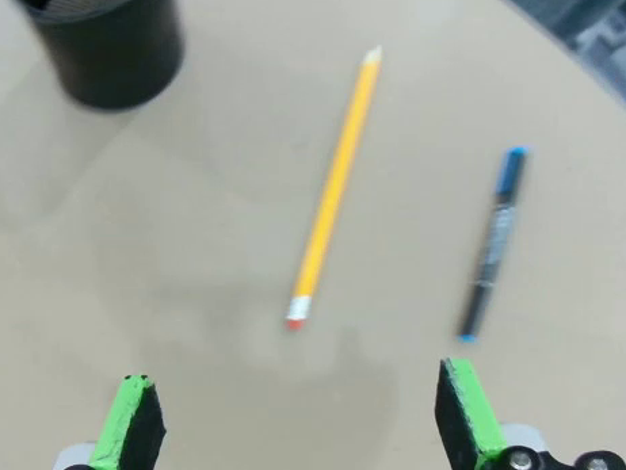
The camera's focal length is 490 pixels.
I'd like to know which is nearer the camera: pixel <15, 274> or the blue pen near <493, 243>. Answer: pixel <15, 274>
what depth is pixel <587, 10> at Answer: about 901mm
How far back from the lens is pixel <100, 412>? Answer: about 236mm
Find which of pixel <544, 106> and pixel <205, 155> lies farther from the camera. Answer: pixel <544, 106>
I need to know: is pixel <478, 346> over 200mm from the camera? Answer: yes
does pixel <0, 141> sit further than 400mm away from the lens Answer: no
